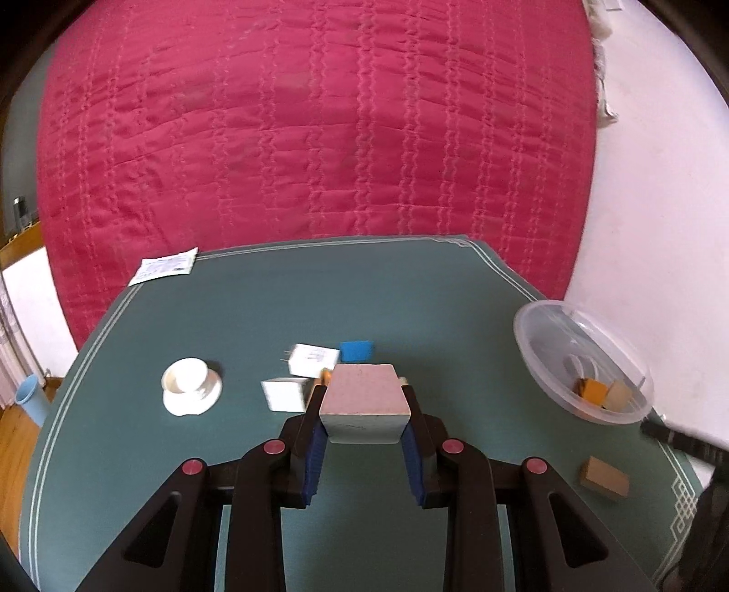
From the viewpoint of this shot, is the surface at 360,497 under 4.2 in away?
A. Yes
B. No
B. No
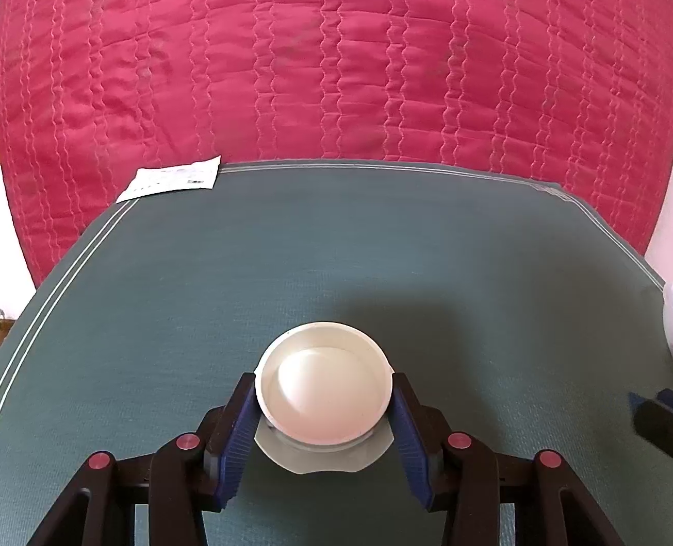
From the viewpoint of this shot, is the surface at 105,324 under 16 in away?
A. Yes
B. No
A. Yes
